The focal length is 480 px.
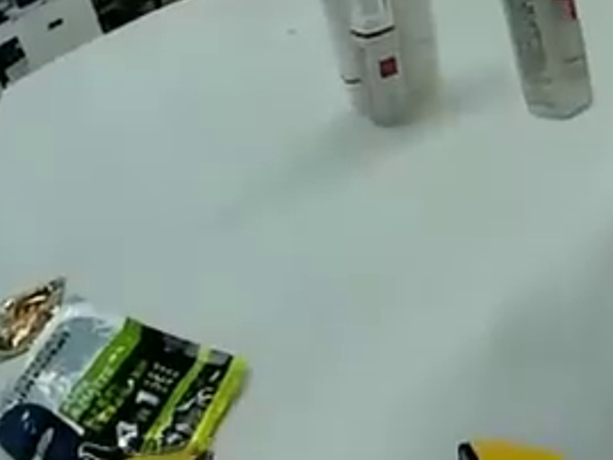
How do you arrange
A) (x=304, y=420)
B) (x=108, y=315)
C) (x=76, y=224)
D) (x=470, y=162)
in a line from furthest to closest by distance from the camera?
1. (x=76, y=224)
2. (x=470, y=162)
3. (x=108, y=315)
4. (x=304, y=420)

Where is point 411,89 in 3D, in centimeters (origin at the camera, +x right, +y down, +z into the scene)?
(8.3, -11.1, 36.5)

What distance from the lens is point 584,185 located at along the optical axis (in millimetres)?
276

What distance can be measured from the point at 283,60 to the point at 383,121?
21.9 centimetres

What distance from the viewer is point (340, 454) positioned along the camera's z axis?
0.636 feet

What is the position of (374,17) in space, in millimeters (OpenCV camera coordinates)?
(48, -154, 322)

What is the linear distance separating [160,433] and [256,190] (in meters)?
0.193

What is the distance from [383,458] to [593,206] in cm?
19.9

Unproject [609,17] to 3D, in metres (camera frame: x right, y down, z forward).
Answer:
(0.380, -0.271, 0.477)

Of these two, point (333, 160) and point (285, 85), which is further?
point (285, 85)

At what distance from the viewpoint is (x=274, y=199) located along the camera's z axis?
341 millimetres

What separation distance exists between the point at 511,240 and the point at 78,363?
10.61 inches

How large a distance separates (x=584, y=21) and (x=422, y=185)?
37.7 cm

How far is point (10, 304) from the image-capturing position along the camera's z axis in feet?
1.075

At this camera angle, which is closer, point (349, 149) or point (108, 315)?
point (108, 315)

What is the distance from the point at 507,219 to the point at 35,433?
0.309 metres

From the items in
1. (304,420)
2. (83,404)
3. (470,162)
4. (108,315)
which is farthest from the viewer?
(470,162)

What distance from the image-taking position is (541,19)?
0.176m

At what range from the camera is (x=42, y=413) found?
241mm

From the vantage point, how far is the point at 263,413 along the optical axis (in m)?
0.218

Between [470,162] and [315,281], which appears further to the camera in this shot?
[470,162]

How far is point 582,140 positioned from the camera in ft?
1.019

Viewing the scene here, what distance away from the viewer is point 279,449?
202 mm
